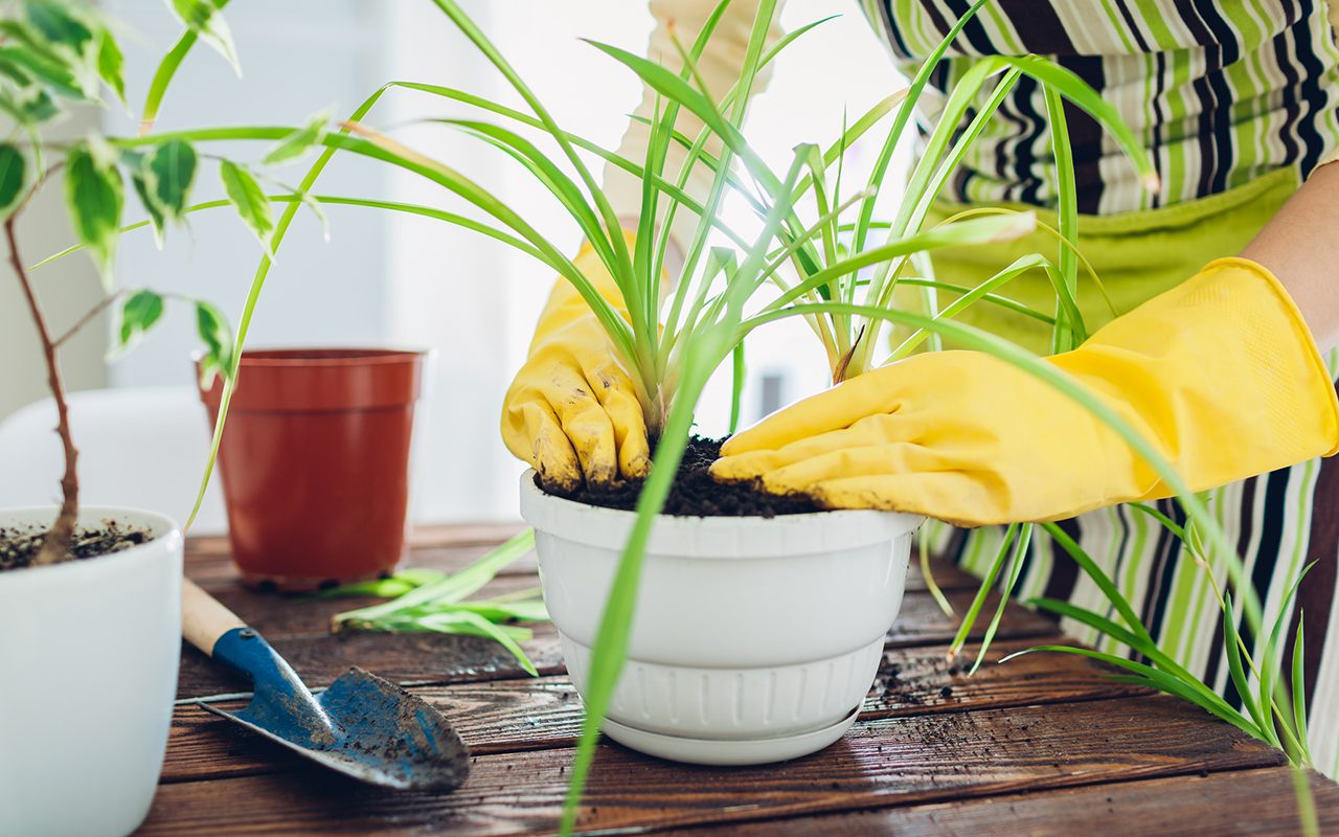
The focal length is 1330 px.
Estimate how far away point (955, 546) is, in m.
1.10
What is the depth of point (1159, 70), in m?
0.94
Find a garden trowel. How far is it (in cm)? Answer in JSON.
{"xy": [335, 716], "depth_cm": 70.7}
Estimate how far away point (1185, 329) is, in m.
0.70
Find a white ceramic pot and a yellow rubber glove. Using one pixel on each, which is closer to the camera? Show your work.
White ceramic pot: pixel (730, 621), depth ≈ 63.3 cm
Yellow rubber glove: pixel (574, 393), depth ≈ 74.9 cm
Comparison: 63.3 < 74.9
Answer: white ceramic pot
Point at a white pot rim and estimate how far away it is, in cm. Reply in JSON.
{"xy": [710, 529], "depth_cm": 61.9}
